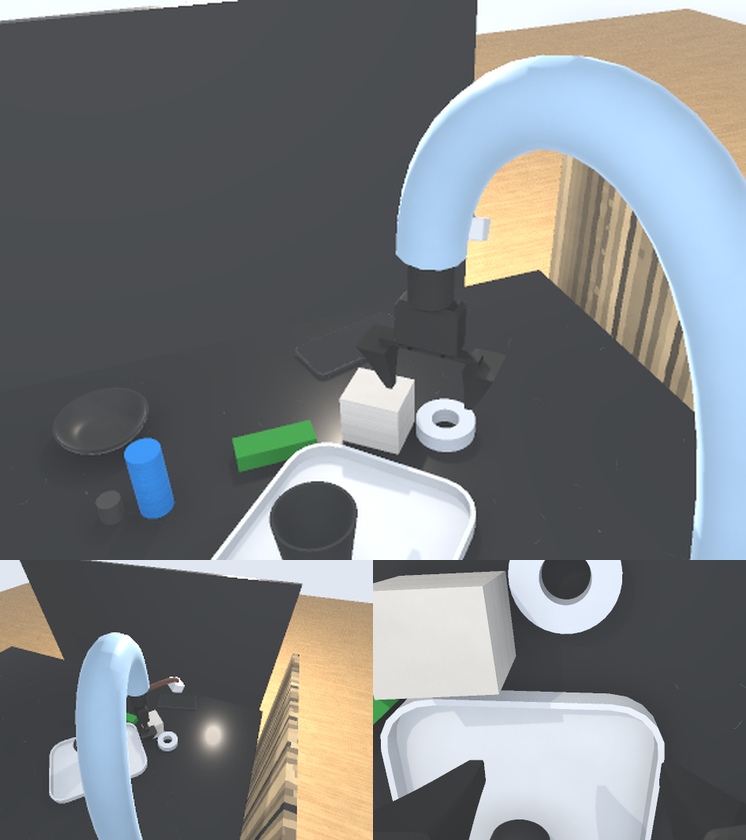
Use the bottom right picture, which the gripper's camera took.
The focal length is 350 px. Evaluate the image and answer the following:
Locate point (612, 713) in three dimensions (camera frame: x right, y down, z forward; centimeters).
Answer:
(4.0, 1.0, 26.9)

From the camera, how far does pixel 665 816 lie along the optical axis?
31.7 centimetres

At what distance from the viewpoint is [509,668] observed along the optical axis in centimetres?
22.8

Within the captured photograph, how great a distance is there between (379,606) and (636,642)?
15.9 cm

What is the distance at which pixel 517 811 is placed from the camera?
31.6 centimetres

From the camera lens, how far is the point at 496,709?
27.1cm

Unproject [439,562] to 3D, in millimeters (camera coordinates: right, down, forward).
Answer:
(-77, -88, 228)

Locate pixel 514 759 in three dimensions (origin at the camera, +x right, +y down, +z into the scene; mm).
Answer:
(-36, 49, 291)

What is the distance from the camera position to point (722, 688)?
26.0cm

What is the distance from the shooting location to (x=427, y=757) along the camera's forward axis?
0.29 meters

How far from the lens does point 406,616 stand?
0.18 metres

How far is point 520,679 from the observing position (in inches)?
10.33

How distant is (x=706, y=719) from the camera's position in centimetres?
27.2
